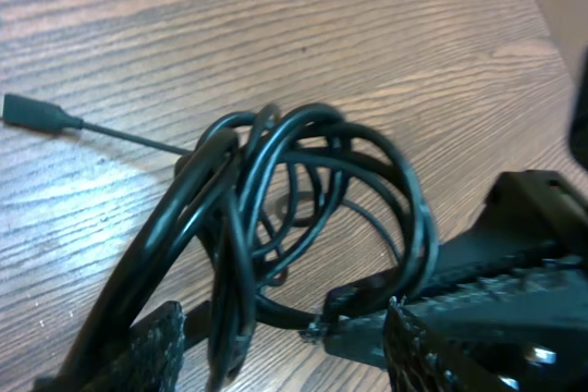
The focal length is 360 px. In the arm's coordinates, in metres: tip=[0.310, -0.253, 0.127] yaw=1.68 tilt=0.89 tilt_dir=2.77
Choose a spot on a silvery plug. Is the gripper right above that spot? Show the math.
Silvery plug: at (5, 106)
Spot straight below the gripper: (170, 312)
Gap right in the picture ≈ -0.099 m
Gap up in the picture ≈ 0.104 m
Picture right, in the arm's axes = (cos(yaw), sin(yaw)) = (cos(1.68), sin(1.68)) = (-0.109, 0.994)
Picture up, in the arm's axes = (-sin(yaw), cos(yaw)) = (-0.994, -0.109)
Move = gap right * picture right + gap up * picture up = -0.099 * (-0.109, 0.994) + 0.104 * (-0.994, -0.109) = (-0.093, -0.110) m
Goal = tip + move = (0.310, -0.253) + (-0.093, -0.110) = (0.217, -0.363) m
Distance to move = sqrt((-0.093)^2 + (-0.110)^2) = 0.144 m
Lined up (within 0.02 m)? 0.144 >= 0.02, so no
